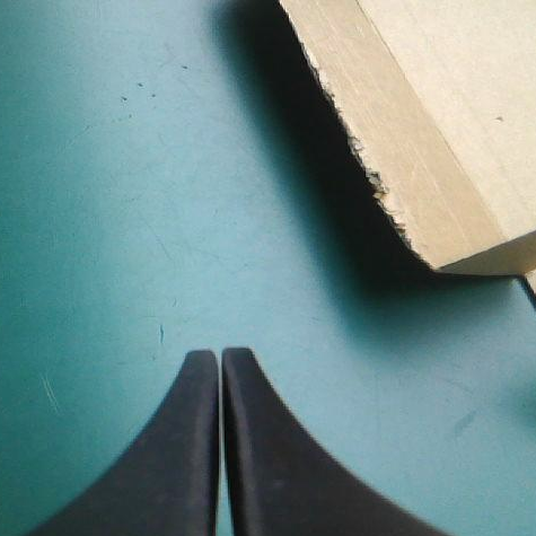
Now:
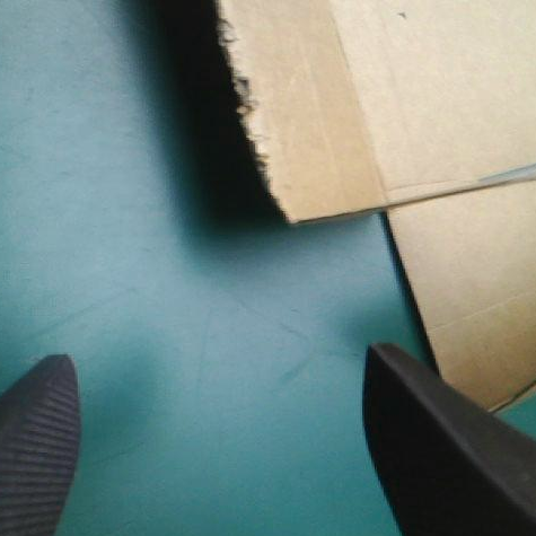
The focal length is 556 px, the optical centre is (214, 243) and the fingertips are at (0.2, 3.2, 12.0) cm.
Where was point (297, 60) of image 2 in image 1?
[414, 159]
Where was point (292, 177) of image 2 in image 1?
[428, 240]
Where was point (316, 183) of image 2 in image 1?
[450, 245]
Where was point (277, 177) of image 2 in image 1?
[415, 239]
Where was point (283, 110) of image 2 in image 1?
[411, 193]
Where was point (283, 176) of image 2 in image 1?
[420, 239]
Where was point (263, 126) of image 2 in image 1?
[396, 205]
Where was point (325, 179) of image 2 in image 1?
[457, 243]
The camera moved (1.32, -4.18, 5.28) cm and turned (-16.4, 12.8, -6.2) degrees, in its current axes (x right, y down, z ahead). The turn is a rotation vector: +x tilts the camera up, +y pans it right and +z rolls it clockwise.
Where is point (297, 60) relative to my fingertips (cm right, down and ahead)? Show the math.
Match in image 1: (414, 159)
Lens distortion: small
Without the rotation = (414, 159) rotated by (16.4, -12.8, 6.2) degrees = (309, 11)
Shift in y = 11 - 60 = -49 px
Pixels from centre = 11 - 243 = -232 px
Depth = (focal length * move down - pixels from centre * move ahead) / shift = (556 * (-4.18) - (-232) * 5.28) / (-49) = (-2324.08 - (-1224.96)) / (-49) = -1099.12 / (-49) = 22.4 cm
Right of the camera = (x - centre x) * depth / focal length = (297 - 214) * 22.4 / 556 = 3.3 cm
Down from the camera = (y - centre y) * depth / focal length = (60 - 243) * 22.4 / 556 = -7.4 cm
From the fingertips = (right, down, depth) - fingertips = (3.3, -7.4, 22.4) - (0.2, 3.2, 12.0) = (3.1, -10.6, 10.4) cm
Between the fingers? no
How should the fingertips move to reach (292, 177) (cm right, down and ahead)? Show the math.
Match in image 1: (428, 240)
Lens distortion: small
Without the rotation = (428, 240) rotated by (16.4, -12.8, 6.2) degrees = (307, 97)
Shift in y = 97 - 177 = -80 px
Pixels from centre = 97 - 243 = -146 px
Depth = (focal length * move down - pixels from centre * move ahead) / shift = (556 * (-4.18) - (-146) * 5.28) / (-80) = (-2324.08 - (-770.88)) / (-80) = -1553.2 / (-80) = 19.4 cm
Right of the camera = (x - centre x) * depth / focal length = (292 - 214) * 19.4 / 556 = 2.7 cm
Down from the camera = (y - centre y) * depth / focal length = (177 - 243) * 19.4 / 556 = -2.3 cm
From the fingertips = (right, down, depth) - fingertips = (2.7, -2.3, 19.4) - (0.2, 3.2, 12.0) = (2.5, -5.5, 7.4) cm
Between the fingers? no
